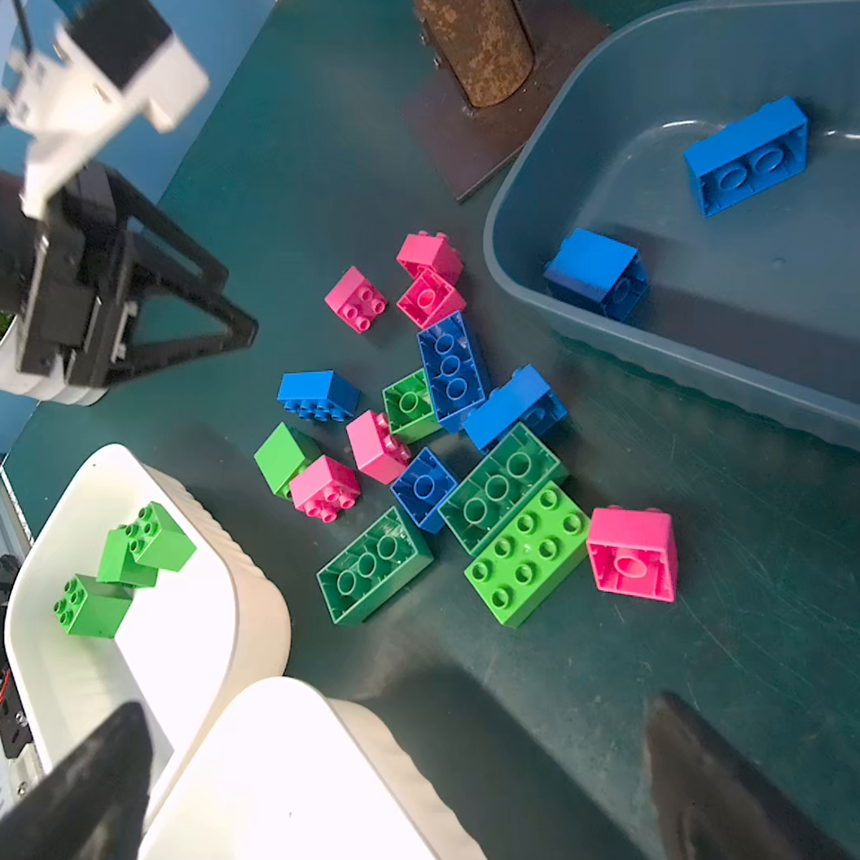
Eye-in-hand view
If the picture were reflected across its vertical centre line, is the pink brick @ [628, 540] then to the left or right of the blue brick @ [758, 153]?
right
If the blue brick @ [758, 153] were nudged slightly to the left in the image, would the gap between it and the pink brick @ [628, 540] in the photo shrink?
yes
